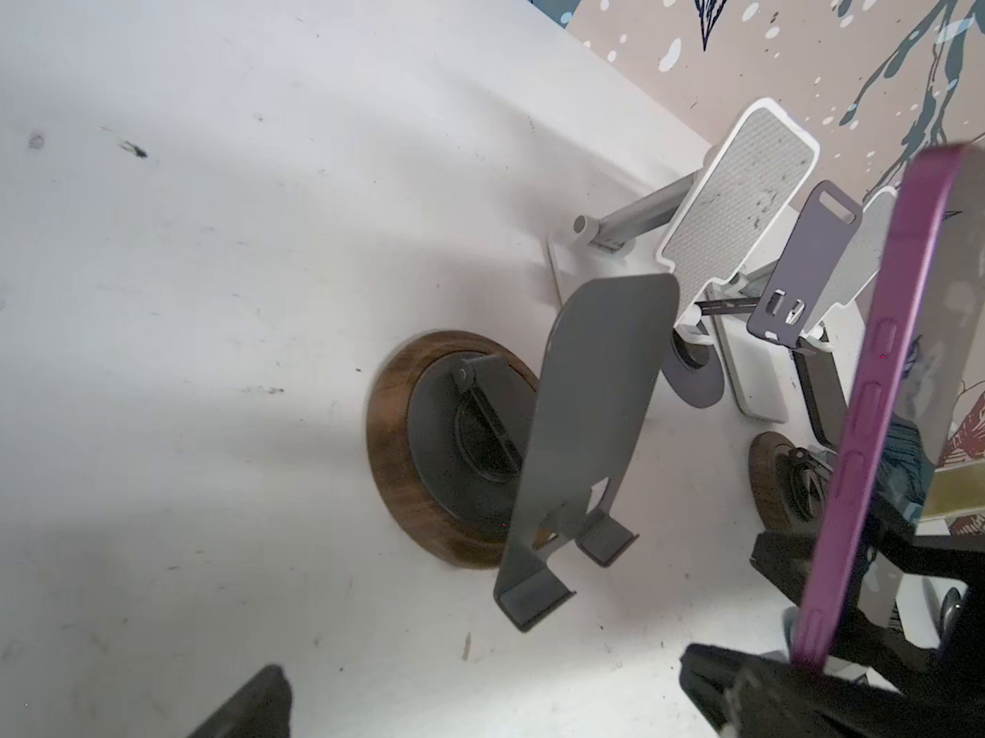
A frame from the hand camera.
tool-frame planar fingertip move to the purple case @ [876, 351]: Right 77 millimetres, up 54 millimetres
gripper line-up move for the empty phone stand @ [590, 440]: Right 26 millimetres, up 12 millimetres
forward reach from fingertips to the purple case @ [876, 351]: 32 millimetres
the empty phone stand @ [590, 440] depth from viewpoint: 153 millimetres
